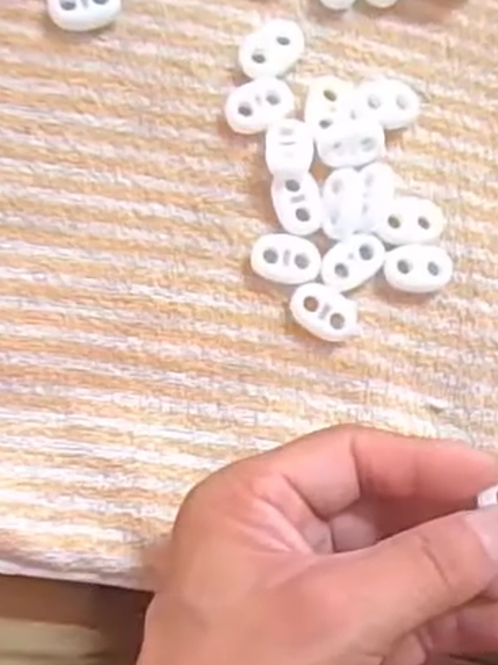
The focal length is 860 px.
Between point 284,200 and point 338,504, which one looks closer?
point 338,504

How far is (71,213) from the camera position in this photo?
280 mm

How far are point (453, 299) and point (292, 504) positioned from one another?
0.331ft

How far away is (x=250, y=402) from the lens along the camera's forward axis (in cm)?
27.7

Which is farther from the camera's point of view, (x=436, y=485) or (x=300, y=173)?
(x=300, y=173)

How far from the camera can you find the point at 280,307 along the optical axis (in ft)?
0.922

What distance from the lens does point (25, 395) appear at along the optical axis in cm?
27.1

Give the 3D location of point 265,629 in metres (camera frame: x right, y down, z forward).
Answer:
(0.004, 0.067, 0.190)

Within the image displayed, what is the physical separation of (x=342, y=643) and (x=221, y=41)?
0.197 meters

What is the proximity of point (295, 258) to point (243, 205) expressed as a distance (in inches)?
0.98

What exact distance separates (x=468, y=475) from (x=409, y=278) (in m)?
0.078

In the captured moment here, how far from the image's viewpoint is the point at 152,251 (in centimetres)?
28.0

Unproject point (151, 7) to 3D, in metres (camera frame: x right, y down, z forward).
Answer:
(-0.031, -0.105, 0.291)

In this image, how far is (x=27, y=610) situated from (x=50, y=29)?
0.189 m

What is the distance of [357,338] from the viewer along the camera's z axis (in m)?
0.281

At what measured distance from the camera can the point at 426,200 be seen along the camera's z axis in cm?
28.8

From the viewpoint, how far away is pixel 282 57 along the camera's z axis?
0.950 ft

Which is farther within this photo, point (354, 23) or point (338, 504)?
point (354, 23)

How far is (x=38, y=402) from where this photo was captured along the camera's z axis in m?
0.271

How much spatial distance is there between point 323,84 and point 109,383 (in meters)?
0.120

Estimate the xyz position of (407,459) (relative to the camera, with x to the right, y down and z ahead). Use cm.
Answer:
(4.3, 3.5, 23.0)
